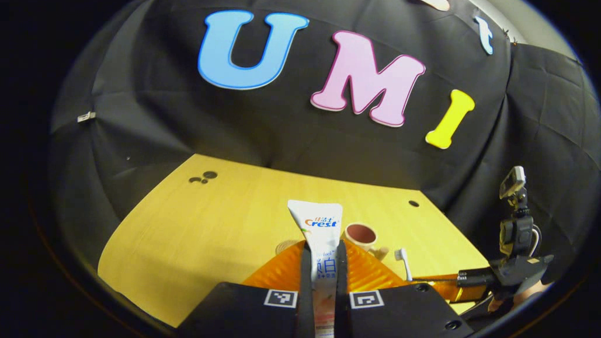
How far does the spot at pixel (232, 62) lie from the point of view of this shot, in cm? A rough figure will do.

46

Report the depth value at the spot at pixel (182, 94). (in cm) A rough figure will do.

51

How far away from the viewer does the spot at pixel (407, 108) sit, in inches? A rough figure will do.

22

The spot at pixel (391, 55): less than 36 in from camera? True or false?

true

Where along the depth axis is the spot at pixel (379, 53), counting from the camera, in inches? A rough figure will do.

18

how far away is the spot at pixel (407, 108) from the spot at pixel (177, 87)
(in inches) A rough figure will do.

33

